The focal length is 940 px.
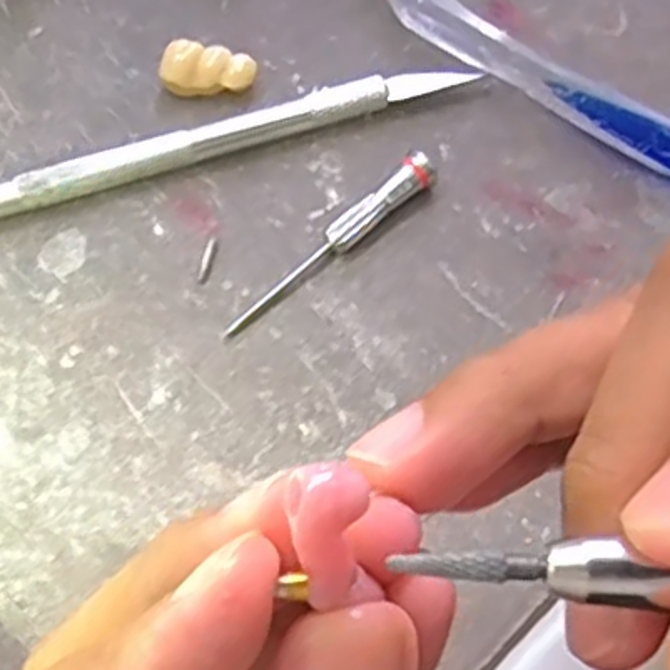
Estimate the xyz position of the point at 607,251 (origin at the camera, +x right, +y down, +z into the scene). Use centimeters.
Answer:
(6.2, -1.9, 21.4)

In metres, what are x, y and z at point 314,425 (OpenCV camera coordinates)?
(-0.004, 0.019, 0.198)

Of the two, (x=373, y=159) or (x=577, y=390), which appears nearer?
(x=577, y=390)

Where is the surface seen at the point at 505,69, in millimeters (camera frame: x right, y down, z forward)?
(41, -64, 226)

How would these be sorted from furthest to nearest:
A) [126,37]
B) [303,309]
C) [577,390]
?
[126,37] > [303,309] > [577,390]

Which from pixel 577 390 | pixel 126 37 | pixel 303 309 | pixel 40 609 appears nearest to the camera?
pixel 577 390

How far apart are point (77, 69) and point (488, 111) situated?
0.102 metres

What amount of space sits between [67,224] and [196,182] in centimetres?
3.1

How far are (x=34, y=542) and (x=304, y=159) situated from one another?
0.104 meters

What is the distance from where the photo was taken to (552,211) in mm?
218

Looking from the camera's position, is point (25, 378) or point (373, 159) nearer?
point (25, 378)

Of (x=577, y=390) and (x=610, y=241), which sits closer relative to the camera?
(x=577, y=390)

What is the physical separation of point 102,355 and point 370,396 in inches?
2.29

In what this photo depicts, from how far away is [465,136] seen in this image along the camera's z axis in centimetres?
22.6

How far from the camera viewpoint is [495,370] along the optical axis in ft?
0.415

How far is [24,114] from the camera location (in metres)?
0.225

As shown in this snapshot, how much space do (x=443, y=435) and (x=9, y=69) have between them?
0.539 feet

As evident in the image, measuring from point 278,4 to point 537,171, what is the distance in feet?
0.261

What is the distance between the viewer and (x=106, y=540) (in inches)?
7.37

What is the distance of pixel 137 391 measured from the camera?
0.199 meters

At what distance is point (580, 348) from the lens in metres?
0.129

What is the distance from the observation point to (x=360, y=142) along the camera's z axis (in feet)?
0.735

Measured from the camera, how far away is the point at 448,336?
20.6 cm
